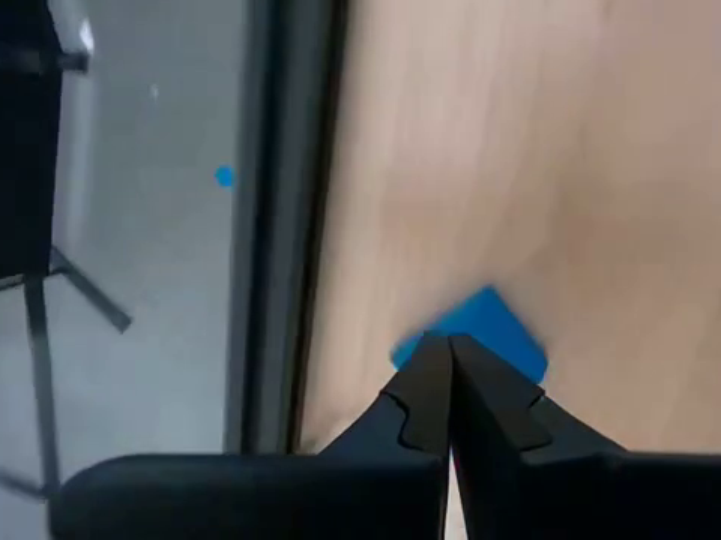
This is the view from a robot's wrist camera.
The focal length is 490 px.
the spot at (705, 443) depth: 132mm
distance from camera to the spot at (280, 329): 148mm
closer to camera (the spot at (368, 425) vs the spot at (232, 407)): the spot at (368, 425)
